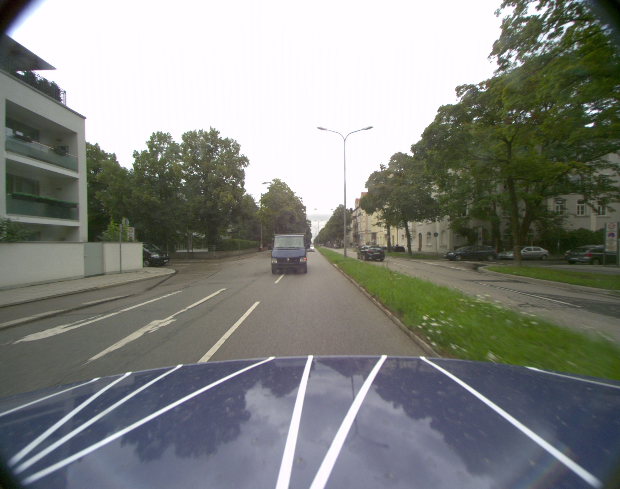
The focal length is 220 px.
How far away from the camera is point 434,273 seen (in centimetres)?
1239

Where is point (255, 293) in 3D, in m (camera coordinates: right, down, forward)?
(-1.93, 1.62, 7.60)

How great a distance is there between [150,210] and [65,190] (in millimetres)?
7908

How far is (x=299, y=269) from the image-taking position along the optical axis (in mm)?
11000

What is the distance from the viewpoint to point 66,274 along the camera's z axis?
30.6ft

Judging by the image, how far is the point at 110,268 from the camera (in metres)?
11.3

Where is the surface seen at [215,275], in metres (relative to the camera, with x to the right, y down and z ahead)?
(-5.64, 1.66, 12.77)

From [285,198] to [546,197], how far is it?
31.4 metres

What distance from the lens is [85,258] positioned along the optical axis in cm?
1010

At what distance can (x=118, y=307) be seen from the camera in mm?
6621

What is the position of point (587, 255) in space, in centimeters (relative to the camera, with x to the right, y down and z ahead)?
(2127, 69, 1676)

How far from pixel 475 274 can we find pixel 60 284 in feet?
67.0

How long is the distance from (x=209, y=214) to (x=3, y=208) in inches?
568

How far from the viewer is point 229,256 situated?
27241mm

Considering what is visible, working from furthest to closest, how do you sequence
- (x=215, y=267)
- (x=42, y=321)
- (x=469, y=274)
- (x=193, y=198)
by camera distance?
(x=193, y=198) → (x=215, y=267) → (x=469, y=274) → (x=42, y=321)

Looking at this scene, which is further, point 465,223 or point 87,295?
point 465,223

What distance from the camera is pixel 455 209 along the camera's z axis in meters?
22.1

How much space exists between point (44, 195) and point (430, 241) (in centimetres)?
4263

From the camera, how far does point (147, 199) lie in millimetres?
19321

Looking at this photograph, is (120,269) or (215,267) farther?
(215,267)

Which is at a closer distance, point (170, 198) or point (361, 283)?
point (361, 283)

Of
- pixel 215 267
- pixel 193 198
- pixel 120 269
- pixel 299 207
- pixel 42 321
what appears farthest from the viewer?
pixel 299 207

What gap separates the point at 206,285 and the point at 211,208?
43.6 feet
